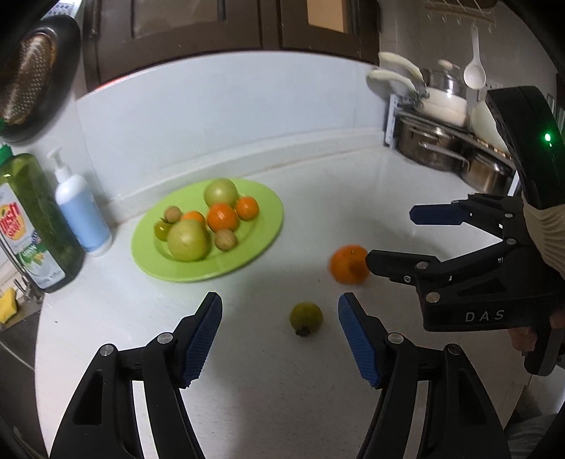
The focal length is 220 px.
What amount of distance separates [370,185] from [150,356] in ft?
1.33

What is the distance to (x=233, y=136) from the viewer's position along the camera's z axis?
373mm

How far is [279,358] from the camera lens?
6.18 inches

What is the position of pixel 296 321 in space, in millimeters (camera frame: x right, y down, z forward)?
(11, 74, 164)

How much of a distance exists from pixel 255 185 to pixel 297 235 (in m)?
0.12

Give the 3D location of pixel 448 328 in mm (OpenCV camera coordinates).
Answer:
(78, 45, 71)

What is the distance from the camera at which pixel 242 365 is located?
152 mm

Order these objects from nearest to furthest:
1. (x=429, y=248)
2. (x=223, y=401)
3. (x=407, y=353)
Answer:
1. (x=407, y=353)
2. (x=223, y=401)
3. (x=429, y=248)

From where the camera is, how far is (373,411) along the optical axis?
0.370 ft

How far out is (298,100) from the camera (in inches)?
15.43

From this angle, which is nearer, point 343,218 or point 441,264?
point 441,264

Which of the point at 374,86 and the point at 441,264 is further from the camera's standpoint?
the point at 374,86

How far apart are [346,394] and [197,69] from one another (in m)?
0.46

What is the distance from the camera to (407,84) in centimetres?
39.4

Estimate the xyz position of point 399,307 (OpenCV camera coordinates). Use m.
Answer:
(0.118, 0.077, 0.185)

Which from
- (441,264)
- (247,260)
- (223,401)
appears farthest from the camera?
(247,260)

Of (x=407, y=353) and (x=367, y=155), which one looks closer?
(x=407, y=353)

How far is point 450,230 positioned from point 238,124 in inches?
16.21

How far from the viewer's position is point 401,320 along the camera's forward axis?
174mm

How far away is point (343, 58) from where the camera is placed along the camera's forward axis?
37.6 centimetres

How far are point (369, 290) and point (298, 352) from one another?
0.10 m

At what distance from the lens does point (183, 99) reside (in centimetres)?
28.6

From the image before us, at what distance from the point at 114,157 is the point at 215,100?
0.20 meters
